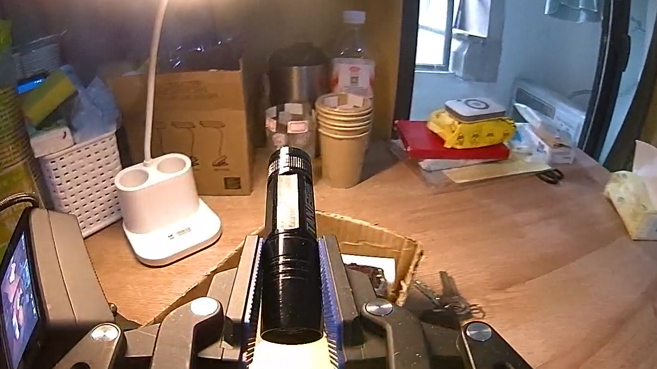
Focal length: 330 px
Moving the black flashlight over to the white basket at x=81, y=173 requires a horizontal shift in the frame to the left.
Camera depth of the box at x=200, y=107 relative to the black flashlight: farther.
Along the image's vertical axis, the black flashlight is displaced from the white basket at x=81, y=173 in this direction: down.
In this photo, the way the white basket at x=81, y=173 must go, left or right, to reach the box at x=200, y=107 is right.
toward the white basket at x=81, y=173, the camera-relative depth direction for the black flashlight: farther
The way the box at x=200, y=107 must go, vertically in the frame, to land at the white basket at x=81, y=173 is down.
